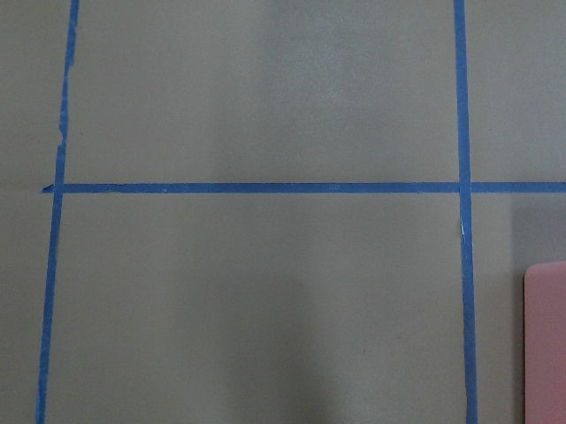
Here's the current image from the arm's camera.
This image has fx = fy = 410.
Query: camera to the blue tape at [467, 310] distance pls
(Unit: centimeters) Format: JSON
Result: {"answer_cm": 36.9}
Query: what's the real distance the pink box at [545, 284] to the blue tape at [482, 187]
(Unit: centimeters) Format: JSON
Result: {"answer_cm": 9.9}
